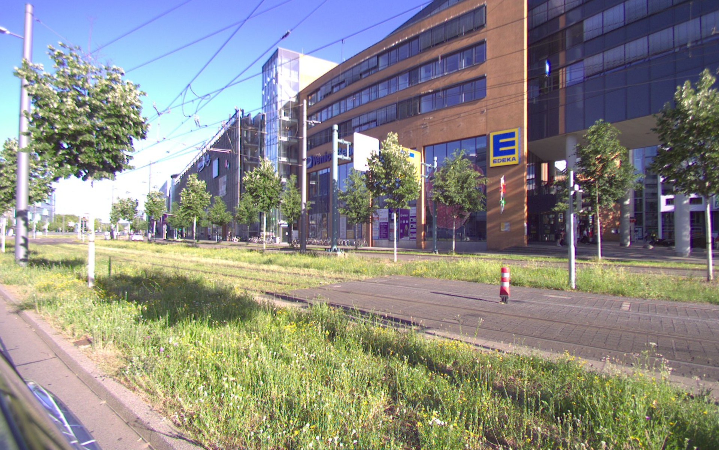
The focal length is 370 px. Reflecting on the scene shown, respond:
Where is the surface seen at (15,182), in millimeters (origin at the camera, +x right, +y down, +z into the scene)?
(-14355, -1717, 15857)

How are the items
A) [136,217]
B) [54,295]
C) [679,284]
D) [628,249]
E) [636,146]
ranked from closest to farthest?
[54,295]
[679,284]
[628,249]
[636,146]
[136,217]

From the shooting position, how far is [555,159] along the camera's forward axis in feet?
141

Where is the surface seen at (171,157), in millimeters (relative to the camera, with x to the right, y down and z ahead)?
(-12214, -4326, 25014)

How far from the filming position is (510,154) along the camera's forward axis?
3209 cm

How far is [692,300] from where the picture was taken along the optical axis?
30.2ft

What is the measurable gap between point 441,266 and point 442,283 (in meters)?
3.07

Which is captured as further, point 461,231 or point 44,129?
point 461,231

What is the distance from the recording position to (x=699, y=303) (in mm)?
8817

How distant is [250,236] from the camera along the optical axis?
7015cm

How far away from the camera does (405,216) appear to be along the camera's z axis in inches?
1591

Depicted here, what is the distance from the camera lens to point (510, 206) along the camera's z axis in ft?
106

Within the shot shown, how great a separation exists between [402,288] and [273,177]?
53.8 ft

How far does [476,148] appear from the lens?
35.0m

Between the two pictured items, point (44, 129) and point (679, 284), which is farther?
point (679, 284)

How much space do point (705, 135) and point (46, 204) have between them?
25.3 meters

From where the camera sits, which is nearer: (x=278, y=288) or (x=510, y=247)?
(x=278, y=288)

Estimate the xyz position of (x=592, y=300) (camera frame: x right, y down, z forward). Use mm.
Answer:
(5941, 1858, 9320)

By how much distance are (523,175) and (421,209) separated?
10.4 metres

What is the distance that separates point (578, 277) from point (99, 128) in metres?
13.2

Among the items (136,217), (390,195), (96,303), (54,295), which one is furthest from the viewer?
(136,217)

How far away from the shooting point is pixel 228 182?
251 feet

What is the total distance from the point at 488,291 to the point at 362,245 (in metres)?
33.0
